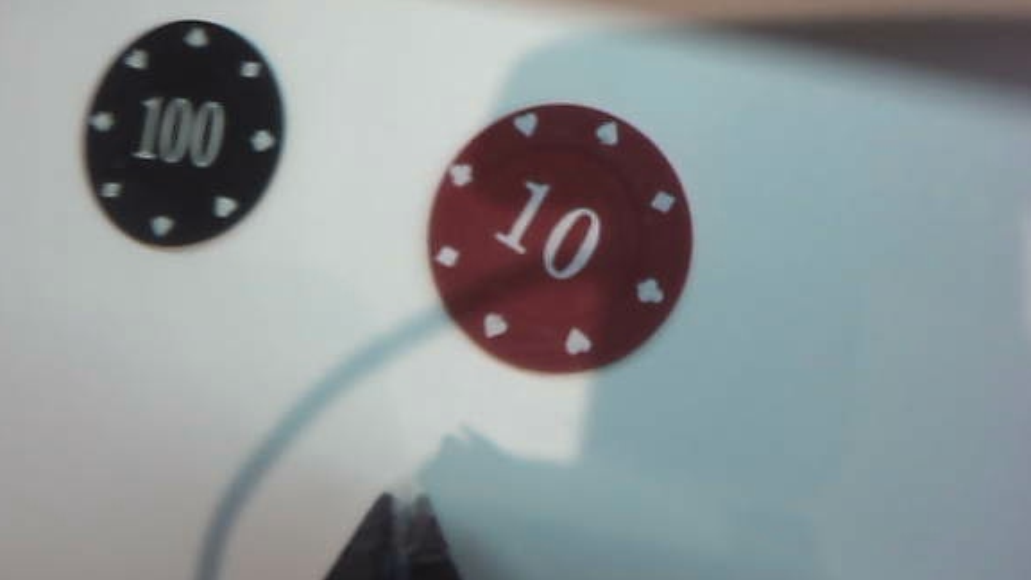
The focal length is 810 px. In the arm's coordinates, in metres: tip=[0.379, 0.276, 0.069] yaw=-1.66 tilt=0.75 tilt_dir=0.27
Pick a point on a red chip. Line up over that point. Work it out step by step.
Red chip: pixel (562, 217)
Where the gripper would land: (470, 459)
Offset right in the image ≈ 0.013 m
Offset up in the image ≈ 0.034 m
Image right, in the arm's axes = (cos(yaw), sin(yaw)) = (cos(-1.66), sin(-1.66)) = (-0.089, -0.996)
Image up, in the arm's axes = (-sin(yaw), cos(yaw)) = (0.996, -0.089)
Move = offset right × image right + offset up × image up = 0.013 × (-0.089, -0.996) + 0.034 × (0.996, -0.089) = (0.033, -0.016) m
Target = tip + move = (0.379, 0.276) + (0.033, -0.016) = (0.412, 0.260) m
Length of the move = √(0.033² + (-0.016)²) = 0.037 m
Lined up before the move (within 0.02 m)? 0.037 ≥ 0.02, so no
